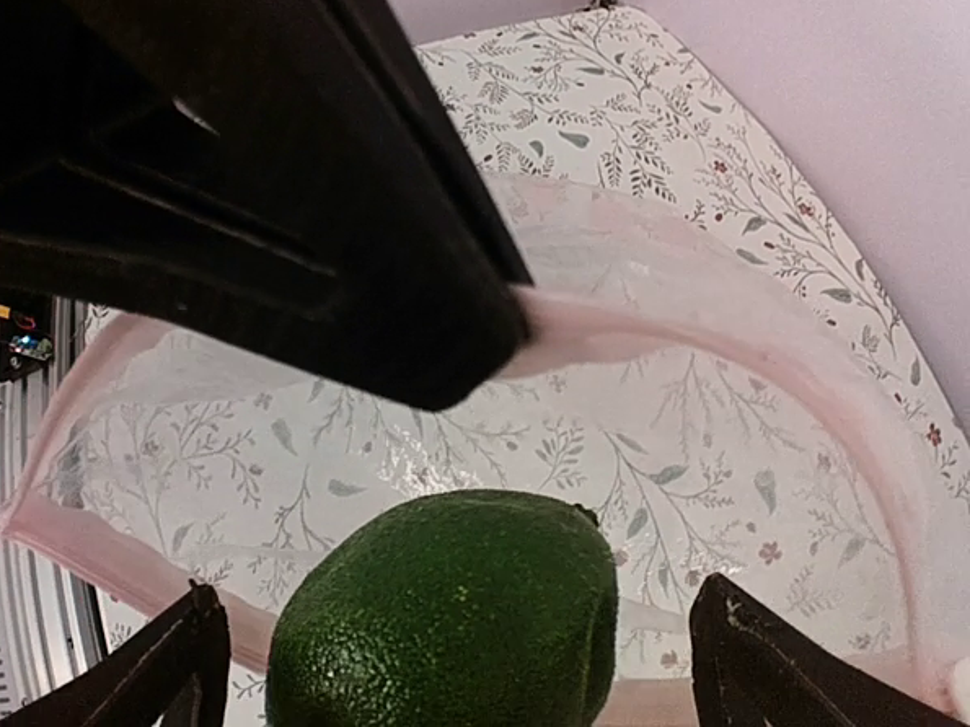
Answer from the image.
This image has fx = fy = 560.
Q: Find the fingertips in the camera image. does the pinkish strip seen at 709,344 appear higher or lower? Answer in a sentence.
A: The pinkish strip seen at 709,344 is higher in the camera image.
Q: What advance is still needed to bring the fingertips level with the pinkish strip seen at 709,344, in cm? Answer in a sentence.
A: The along-axis distance from the fingertips to the pinkish strip seen at 709,344 works out to 28.6 cm.
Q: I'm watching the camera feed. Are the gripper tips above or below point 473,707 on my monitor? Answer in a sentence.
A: The gripper tips appear above point 473,707 in the photo.
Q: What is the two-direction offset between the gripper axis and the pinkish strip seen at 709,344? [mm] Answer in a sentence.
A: The in-plane displacement from the gripper axis to the pinkish strip seen at 709,344 amounts to 196 mm to the right and 88 mm down.
